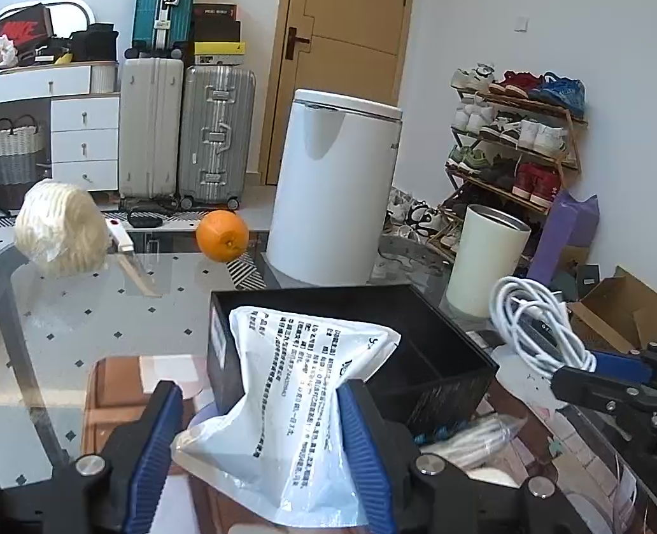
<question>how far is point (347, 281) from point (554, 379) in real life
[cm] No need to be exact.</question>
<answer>33 cm</answer>
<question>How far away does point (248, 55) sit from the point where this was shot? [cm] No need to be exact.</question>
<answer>It's 206 cm away.</answer>
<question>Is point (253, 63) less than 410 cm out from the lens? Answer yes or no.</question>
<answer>Yes.</answer>
